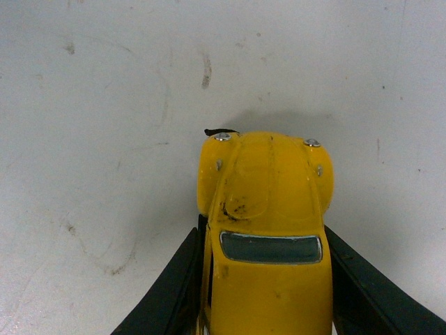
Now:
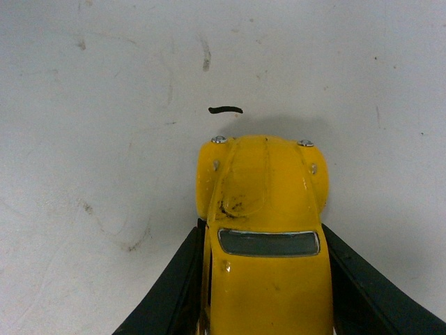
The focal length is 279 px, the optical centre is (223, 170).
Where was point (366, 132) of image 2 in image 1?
[363, 165]
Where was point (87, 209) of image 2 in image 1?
[70, 229]
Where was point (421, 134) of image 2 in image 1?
[418, 170]
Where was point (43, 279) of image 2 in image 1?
[21, 299]
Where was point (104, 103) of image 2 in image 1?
[93, 117]
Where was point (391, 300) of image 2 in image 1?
on the gripper
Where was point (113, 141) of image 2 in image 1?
[101, 159]
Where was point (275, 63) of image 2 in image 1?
[279, 84]
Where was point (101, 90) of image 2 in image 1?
[90, 102]
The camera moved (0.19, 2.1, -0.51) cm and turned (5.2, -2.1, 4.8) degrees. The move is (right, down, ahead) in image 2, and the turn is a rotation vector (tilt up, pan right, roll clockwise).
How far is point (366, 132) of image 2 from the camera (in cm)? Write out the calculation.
Same point in image 1: (363, 165)
Lens distortion: small
Without the rotation = (363, 165) rotated by (-5.2, 2.1, -4.8) degrees = (376, 178)
Shift in y = 178 - 132 = 46 px
Pixels from centre = 178 - 170 = 8 px
Depth = (focal length * move down - pixels from centre * move ahead) / shift = (279 * 2.1 - 8 * (-0.51)) / 46 = (585.9 - (-4.08)) / 46 = 589.98 / 46 = 12.8 cm
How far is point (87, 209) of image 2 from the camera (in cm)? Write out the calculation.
Same point in image 1: (70, 229)
Lens distortion: small
Without the rotation = (70, 229) rotated by (-5.2, 2.1, -4.8) degrees = (86, 267)
Shift in y = 267 - 209 = 58 px
Pixels from centre = 267 - 170 = 97 px
Depth = (focal length * move down - pixels from centre * move ahead) / shift = (279 * 2.1 - 97 * (-0.51)) / 58 = (585.9 - (-49.47)) / 58 = 635.37 / 58 = 11.0 cm
